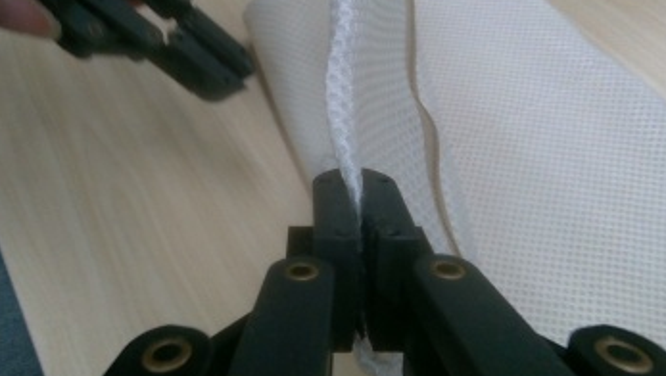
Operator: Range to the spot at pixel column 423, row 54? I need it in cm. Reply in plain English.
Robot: From the viewpoint of this photo, the spot at pixel column 423, row 54 is 26.9 cm away.
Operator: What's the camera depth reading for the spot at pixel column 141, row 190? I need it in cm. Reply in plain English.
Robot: The spot at pixel column 141, row 190 is at a depth of 22.7 cm.
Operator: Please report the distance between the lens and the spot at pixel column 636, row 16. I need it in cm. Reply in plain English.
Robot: The spot at pixel column 636, row 16 has a depth from the camera of 28.7 cm.
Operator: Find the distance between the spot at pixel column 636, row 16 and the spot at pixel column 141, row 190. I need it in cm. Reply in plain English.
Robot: Measured point to point, the spot at pixel column 636, row 16 and the spot at pixel column 141, row 190 are 33.9 cm apart.
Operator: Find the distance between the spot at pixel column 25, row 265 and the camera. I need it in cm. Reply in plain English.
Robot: From where the picture was taken, the spot at pixel column 25, row 265 is about 21.1 cm away.
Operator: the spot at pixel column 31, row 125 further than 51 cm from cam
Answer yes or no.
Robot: No
